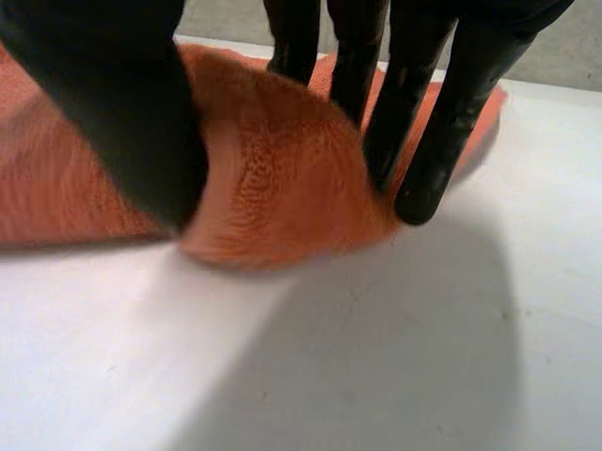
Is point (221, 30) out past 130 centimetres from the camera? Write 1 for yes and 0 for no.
0
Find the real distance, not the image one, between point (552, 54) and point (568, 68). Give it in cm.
2.9
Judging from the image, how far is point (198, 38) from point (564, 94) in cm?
63.2
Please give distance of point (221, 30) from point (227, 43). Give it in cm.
4.0
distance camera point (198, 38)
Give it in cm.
73.1
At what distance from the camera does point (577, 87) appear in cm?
51.0
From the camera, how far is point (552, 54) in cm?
50.7
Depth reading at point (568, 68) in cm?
50.6
